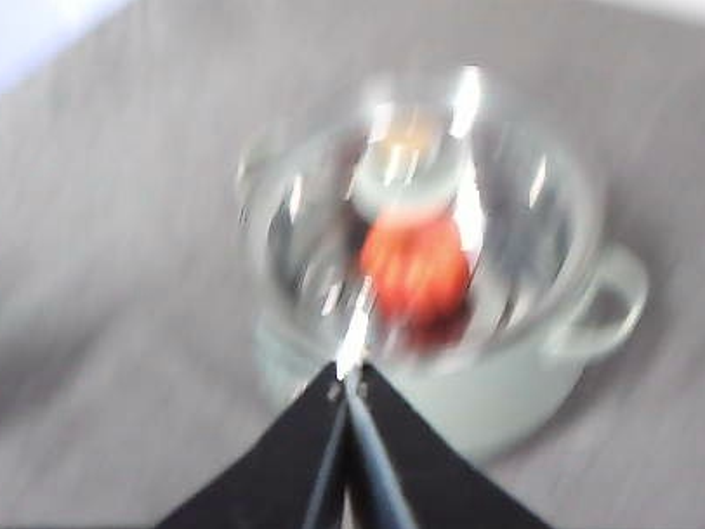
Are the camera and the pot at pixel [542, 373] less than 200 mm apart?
no
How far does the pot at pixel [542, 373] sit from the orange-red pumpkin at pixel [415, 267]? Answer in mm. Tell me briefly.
Roughly 109 mm.
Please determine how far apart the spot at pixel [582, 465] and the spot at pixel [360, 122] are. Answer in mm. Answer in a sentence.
It comes to 288 mm.
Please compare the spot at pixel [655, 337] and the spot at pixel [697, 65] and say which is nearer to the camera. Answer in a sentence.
The nearer one is the spot at pixel [655, 337].
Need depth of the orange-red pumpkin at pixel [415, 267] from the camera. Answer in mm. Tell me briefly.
Roughly 533 mm from the viewpoint.
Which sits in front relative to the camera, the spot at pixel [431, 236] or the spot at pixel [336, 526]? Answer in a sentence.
Pretty sure it's the spot at pixel [336, 526].
